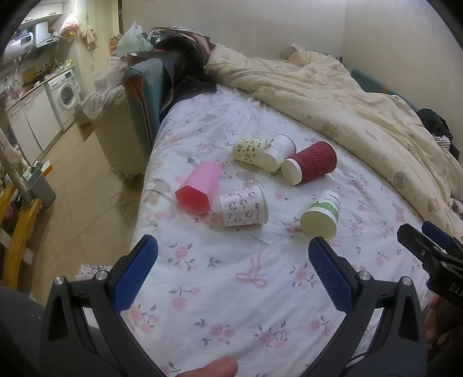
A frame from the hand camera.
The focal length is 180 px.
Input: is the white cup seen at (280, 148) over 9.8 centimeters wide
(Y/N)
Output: N.
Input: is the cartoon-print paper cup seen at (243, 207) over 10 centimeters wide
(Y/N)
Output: N.
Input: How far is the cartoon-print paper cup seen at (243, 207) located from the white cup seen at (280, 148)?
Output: Around 18.5 centimeters.
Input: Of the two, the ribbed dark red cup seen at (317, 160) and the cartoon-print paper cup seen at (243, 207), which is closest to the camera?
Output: The cartoon-print paper cup.
